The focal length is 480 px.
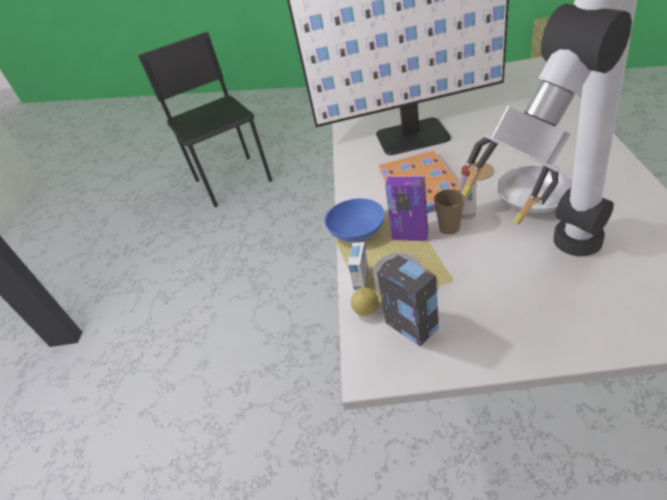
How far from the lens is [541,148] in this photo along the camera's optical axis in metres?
0.694

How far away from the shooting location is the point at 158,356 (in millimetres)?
2154

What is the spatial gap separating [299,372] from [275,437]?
0.281 metres

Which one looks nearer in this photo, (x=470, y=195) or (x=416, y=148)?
(x=470, y=195)

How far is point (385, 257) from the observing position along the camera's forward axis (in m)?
1.098

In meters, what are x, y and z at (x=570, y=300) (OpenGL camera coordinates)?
(0.491, -0.104, -0.975)

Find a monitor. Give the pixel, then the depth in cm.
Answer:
(397, 60), 139.1 cm

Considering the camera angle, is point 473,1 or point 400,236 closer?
point 400,236

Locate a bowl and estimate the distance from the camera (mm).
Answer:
(354, 219), 1288 mm

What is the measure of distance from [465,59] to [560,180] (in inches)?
18.98

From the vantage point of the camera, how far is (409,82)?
1441 mm

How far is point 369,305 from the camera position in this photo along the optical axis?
100.5 cm

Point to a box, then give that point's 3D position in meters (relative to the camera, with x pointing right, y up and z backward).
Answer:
(358, 266), at (0.056, -0.036, -1.048)

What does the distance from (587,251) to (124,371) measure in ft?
6.276

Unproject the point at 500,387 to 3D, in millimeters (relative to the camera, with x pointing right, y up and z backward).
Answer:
(310, -255, -875)

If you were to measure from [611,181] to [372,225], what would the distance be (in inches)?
25.03

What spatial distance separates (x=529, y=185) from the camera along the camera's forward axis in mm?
1258

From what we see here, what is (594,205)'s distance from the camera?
98.0cm

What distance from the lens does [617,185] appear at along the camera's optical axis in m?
1.210

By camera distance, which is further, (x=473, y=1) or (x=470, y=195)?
(x=473, y=1)
